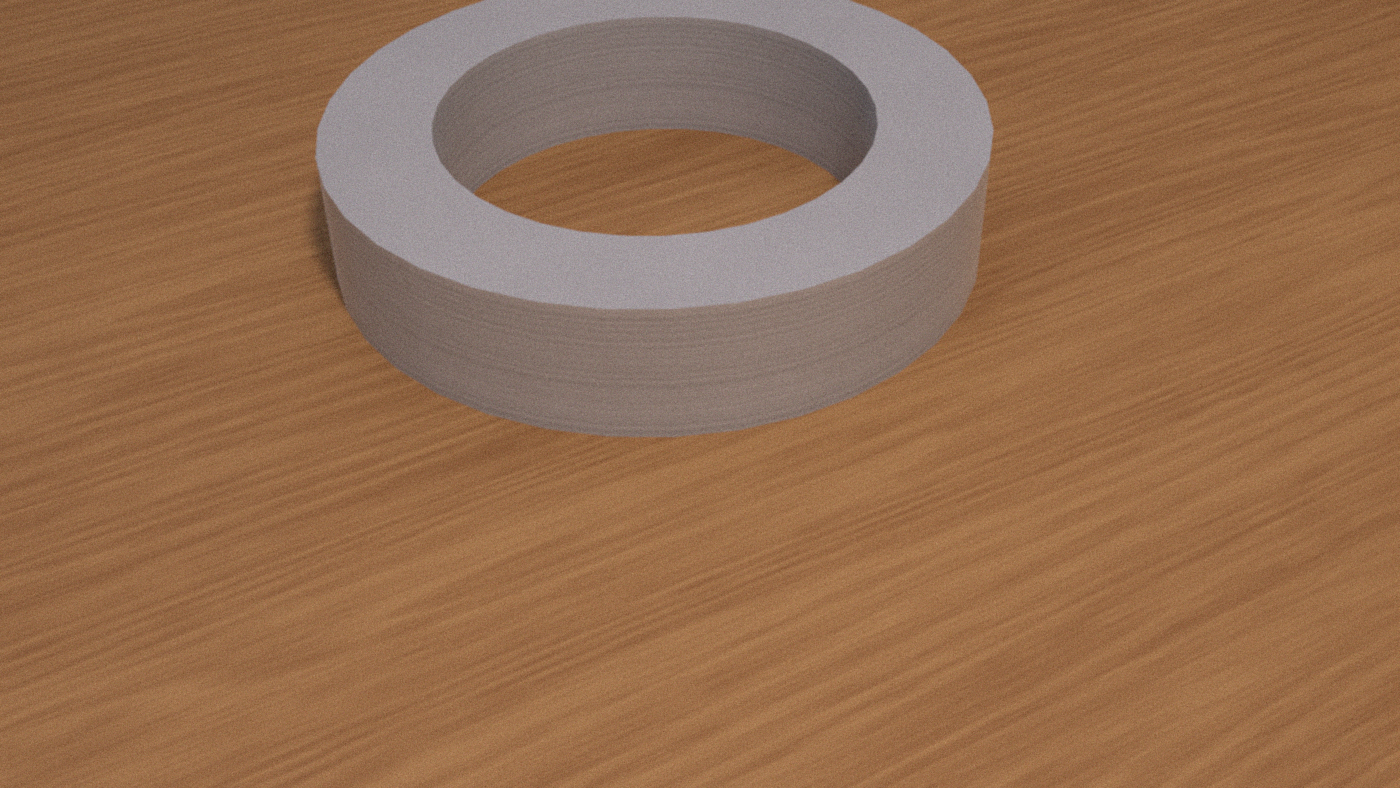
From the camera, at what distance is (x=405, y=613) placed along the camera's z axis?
221 mm

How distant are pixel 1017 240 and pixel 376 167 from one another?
112 mm

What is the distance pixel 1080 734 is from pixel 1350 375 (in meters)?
0.091

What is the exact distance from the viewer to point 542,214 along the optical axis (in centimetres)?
30.0

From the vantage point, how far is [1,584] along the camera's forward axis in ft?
0.742

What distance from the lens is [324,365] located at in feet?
0.868

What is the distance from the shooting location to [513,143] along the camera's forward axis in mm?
311

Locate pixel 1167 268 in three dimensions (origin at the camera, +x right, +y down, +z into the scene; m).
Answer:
(0.081, -0.022, 0.283)

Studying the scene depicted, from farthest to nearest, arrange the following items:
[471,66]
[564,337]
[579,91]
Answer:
[579,91], [471,66], [564,337]

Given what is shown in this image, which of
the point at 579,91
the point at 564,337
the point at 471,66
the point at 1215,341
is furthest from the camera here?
the point at 579,91

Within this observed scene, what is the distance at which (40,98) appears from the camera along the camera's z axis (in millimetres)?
337

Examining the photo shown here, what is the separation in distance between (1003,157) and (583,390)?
11.2 cm

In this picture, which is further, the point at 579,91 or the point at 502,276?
the point at 579,91

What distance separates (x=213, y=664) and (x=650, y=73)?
15.1cm

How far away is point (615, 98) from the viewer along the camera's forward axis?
1.045 ft

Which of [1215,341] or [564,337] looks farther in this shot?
[1215,341]

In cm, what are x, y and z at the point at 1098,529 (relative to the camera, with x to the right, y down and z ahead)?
(5.7, 1.9, 23.2)

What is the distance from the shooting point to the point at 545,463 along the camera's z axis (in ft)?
0.804

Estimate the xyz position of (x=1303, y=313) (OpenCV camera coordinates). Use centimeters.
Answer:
(10.1, -1.3, 27.2)

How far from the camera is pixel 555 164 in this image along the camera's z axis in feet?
1.028

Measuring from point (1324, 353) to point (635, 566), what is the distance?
120 mm

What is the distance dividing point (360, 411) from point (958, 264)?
98 mm
